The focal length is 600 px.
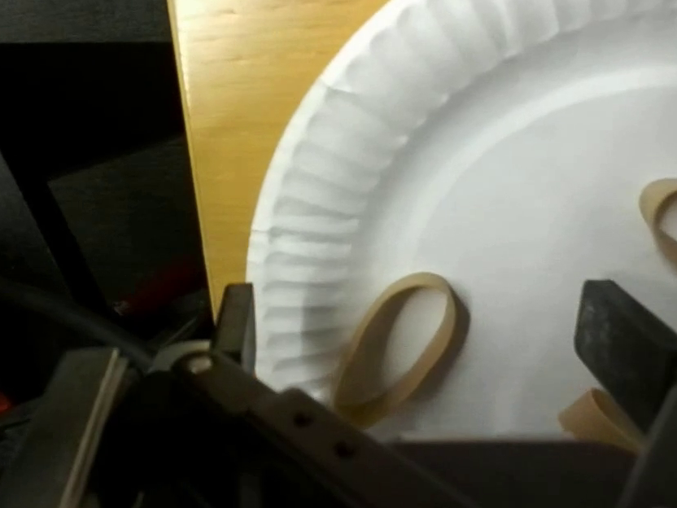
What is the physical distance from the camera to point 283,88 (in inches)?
7.00

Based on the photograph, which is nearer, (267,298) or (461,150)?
(461,150)

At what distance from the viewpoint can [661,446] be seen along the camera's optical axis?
0.088m

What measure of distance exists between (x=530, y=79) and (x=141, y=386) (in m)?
0.121

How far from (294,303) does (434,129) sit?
0.070 metres

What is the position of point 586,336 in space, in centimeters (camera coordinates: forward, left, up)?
(16.4, -6.6, -2.2)

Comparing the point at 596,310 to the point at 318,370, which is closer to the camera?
the point at 596,310

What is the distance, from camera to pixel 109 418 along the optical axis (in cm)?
9.9

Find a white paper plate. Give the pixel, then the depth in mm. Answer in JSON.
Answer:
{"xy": [565, 192], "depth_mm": 167}

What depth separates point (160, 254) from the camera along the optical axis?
1.076 m

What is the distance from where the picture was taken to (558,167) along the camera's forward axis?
16.5 cm

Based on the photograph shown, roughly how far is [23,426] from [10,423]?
0.038 meters

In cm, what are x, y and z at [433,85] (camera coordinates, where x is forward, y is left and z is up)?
(15.9, -2.5, 4.5)

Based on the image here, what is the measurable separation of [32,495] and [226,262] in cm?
12.4

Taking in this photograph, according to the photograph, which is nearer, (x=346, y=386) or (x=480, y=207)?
(x=480, y=207)

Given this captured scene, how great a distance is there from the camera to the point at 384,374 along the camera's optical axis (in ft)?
0.646

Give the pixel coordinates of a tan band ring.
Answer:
[369, 362]

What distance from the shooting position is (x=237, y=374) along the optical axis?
0.368 ft

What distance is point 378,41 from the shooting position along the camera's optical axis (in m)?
0.156
